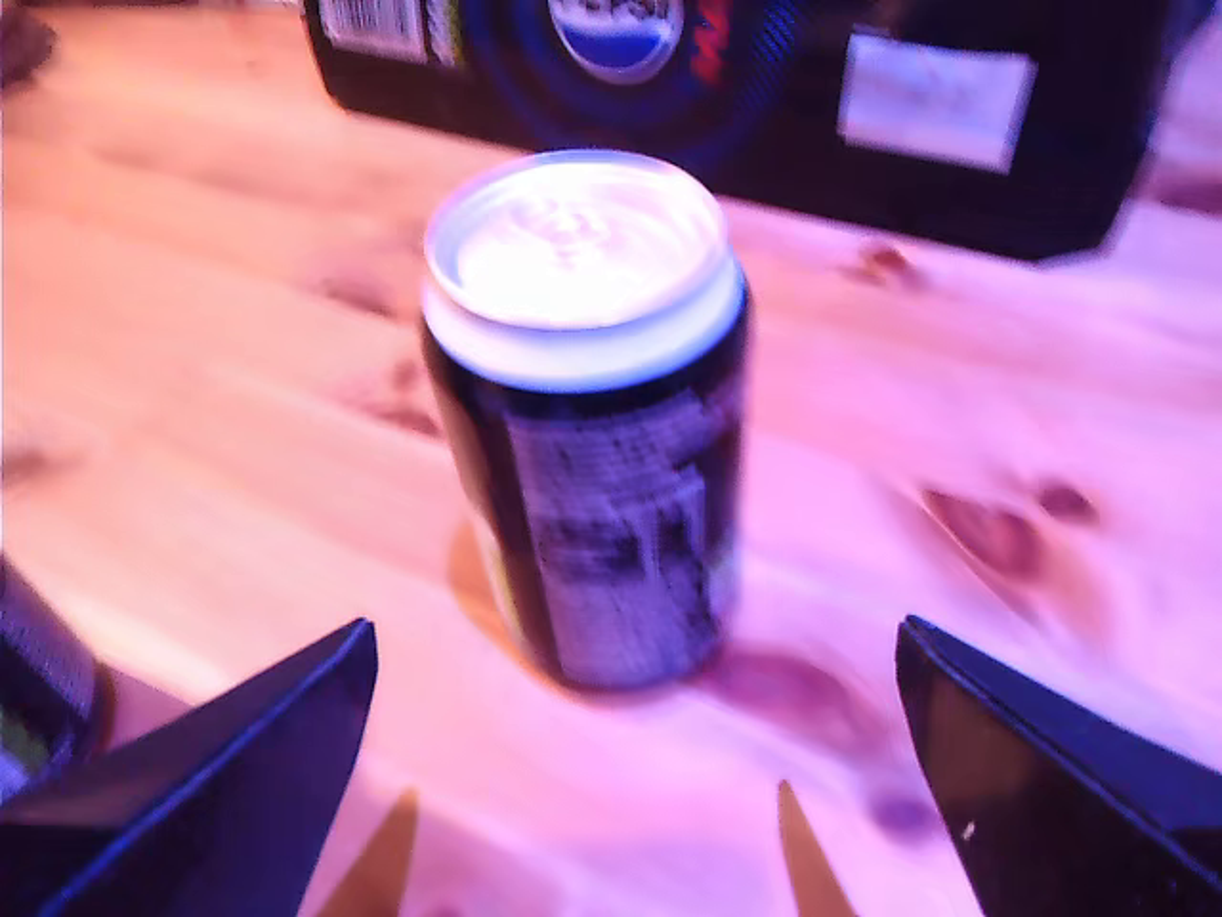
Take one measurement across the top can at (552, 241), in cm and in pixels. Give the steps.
Actual size ≈ 5.5 cm
Edge pixels: (426, 250), (727, 231)
Size in the image = √((727 - 426)² + (250 - 231)²) = 302 px
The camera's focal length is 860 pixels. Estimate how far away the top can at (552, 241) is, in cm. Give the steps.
Distance from the camera = focal length × actual size / size in the image = 860 × 5.5 / 302 = 15.7 cm
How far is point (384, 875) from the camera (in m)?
0.192
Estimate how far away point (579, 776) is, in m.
0.205
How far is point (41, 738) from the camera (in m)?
0.194
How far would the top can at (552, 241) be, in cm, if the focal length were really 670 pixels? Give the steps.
Distance from the camera = focal length × actual size / size in the image = 670 × 5.5 / 302 = 12.2 cm
